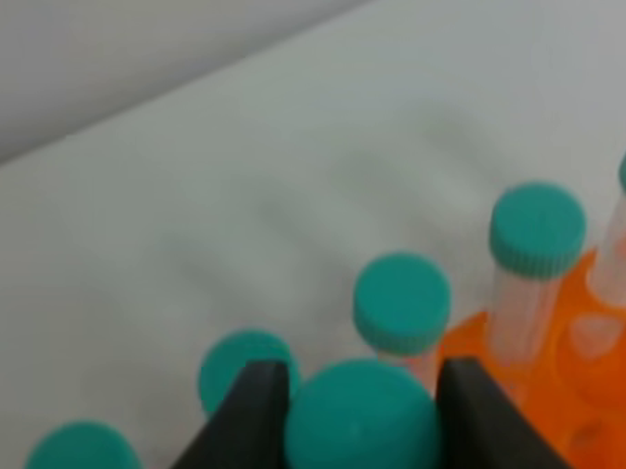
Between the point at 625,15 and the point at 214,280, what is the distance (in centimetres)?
22.2

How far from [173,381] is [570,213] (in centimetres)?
16.8

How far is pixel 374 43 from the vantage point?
1.247 ft

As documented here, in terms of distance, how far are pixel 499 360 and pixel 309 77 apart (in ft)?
0.605

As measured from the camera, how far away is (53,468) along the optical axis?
0.521ft

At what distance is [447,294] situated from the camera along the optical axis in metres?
0.172

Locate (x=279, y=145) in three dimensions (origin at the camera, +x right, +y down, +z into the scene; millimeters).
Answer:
(-14, -38, 353)

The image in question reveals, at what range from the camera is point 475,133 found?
0.348m

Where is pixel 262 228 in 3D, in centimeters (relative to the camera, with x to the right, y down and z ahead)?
(-2.0, -0.2, 33.1)

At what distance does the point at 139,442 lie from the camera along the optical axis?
288 mm

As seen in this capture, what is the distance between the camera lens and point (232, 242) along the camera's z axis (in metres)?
0.329

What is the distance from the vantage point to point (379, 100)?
36.2 centimetres

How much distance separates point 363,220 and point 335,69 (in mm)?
82

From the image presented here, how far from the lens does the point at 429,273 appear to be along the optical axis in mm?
175

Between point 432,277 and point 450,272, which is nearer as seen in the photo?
point 432,277

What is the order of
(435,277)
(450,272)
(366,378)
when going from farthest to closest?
1. (450,272)
2. (435,277)
3. (366,378)

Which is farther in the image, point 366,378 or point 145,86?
point 145,86
